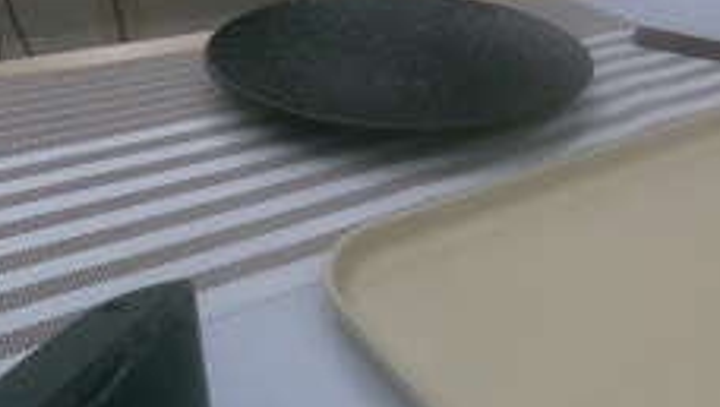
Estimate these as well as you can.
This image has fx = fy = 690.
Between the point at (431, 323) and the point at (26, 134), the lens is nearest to the point at (431, 323).
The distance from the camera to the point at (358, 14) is 0.455 m.
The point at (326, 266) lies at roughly 0.232 m from the camera.
